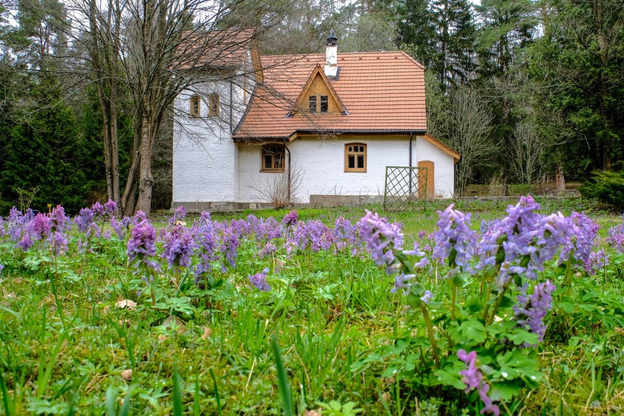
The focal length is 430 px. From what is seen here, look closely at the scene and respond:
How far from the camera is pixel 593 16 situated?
1869 cm

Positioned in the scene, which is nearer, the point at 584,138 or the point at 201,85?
the point at 201,85

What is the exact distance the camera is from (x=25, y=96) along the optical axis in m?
17.0

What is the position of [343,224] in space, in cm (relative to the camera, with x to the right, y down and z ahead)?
(27, 13, 360)

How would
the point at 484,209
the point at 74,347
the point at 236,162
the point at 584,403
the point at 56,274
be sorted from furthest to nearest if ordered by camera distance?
the point at 236,162 → the point at 484,209 → the point at 56,274 → the point at 74,347 → the point at 584,403

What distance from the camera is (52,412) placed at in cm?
125

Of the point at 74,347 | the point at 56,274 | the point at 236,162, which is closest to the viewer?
the point at 74,347

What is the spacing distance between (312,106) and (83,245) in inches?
750

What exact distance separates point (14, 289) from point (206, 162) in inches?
764

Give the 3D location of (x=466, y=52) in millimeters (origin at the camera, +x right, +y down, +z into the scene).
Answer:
(13348, -13371, 37312)

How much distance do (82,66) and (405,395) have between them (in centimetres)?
1525

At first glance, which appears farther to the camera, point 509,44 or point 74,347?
point 509,44

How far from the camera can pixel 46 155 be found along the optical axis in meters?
19.2

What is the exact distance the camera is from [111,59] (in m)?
14.6

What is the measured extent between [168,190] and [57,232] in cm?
2422

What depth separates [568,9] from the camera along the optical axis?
19.2 meters

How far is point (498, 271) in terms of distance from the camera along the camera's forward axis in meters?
1.37

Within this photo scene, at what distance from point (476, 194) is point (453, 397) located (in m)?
32.9

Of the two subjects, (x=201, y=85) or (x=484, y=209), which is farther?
(x=484, y=209)

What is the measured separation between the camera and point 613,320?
171 centimetres

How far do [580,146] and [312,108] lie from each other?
1228 cm

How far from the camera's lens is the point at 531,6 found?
88.9 ft

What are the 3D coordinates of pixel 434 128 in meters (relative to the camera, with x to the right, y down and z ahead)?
(9.16, -5.93, 32.31)
